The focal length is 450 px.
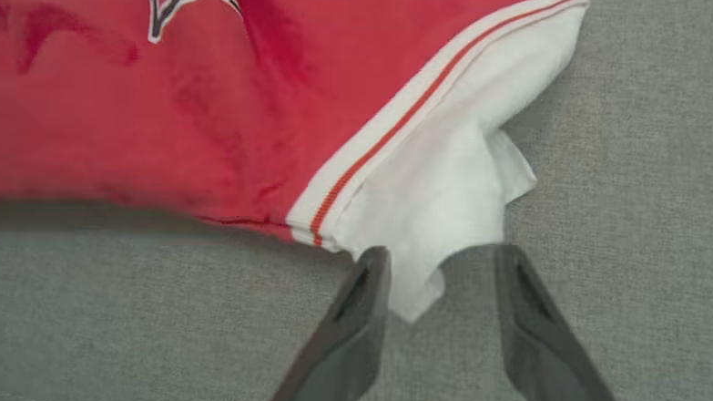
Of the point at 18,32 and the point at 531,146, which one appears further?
the point at 18,32

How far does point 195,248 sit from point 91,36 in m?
0.100

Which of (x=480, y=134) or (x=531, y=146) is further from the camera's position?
(x=531, y=146)

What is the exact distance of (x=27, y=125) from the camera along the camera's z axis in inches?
7.67

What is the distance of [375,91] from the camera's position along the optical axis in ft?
0.620

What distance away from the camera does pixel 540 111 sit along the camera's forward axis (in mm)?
185

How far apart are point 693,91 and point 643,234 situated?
0.072m

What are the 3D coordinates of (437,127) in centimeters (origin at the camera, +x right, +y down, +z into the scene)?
(3.0, -2.6, 16.2)

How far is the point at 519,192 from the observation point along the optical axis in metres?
0.171

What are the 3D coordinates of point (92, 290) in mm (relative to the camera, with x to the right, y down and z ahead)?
(-112, 39, 207)

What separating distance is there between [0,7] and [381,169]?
0.182 meters

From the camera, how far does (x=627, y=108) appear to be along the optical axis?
0.177m

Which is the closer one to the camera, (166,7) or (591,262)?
(591,262)

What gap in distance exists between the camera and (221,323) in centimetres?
18.7

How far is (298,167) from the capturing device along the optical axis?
0.593 ft

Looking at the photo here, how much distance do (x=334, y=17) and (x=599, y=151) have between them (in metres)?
0.128

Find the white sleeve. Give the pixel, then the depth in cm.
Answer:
(433,187), 14.1 cm

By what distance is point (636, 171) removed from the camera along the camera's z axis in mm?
166
